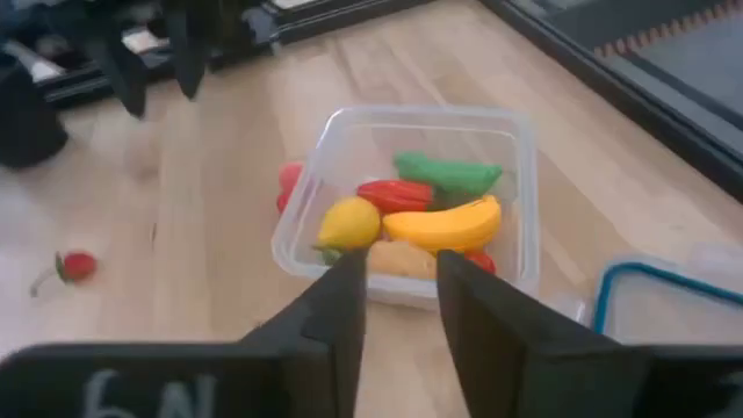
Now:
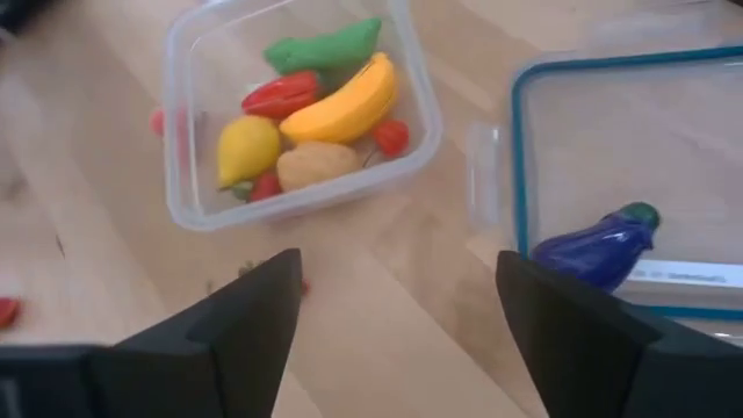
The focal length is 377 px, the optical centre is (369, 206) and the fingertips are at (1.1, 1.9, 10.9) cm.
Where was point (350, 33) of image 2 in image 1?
[471, 170]
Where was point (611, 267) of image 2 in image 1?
out of view
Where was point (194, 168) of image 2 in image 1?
[302, 221]
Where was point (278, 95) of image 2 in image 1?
[391, 193]
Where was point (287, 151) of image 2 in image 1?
[382, 240]
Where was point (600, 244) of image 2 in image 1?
out of view
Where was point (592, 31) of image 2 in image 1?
[696, 253]
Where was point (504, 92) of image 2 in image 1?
[595, 274]
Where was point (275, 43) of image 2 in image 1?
[406, 153]
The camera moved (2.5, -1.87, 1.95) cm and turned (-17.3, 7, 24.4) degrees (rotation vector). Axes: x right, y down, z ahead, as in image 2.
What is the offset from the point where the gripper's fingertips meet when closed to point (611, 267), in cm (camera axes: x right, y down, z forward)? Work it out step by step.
Match in image 1: out of view, so can't triangulate
Estimated depth ≈ 19.1 cm
Right of the camera = (x − centre x) × depth / focal length = (611 − 369) × 19.1 / 377 = 12.3 cm
Down from the camera = (y − centre y) × depth / focal length = (267 − 206) × 19.1 / 377 = 3.1 cm
Offset = (right, down, depth) − fingertips = (12.3, 3.1, 19.1) − (1.1, 1.9, 10.9) = (11.2, 1.2, 8.2) cm
Between the fingers? no
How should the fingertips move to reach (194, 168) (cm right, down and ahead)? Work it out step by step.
Match in image 1: (302, 221)
Lens distortion: small
Without the rotation = (302, 221) rotated by (17.3, -7, -24.4) degrees = (240, 146)
Disparity in x = 240 − 194 = 46 px
Pixels from centre = 240 − 369 = -129 px
Depth = (focal length × move right − pixels from centre × move ahead) / disparity = (377 × 2.5 − (-129) × 1.95) / 46 = (942.5 − (-251.55)) / 46 = 1194.05 / 46 = 26.0 cm
Right of the camera = (x − centre x) × depth / focal length = (194 − 369) × 26.0 / 377 = -12.1 cm
Down from the camera = (y − centre y) × depth / focal length = (168 − 206) × 26.0 / 377 = -2.6 cm
Offset = (right, down, depth) − fingertips = (-12.1, -2.6, 26.0) − (1.1, 1.9, 10.9) = (-13.2, -4.5, 15.1) cm
Between the fingers? no
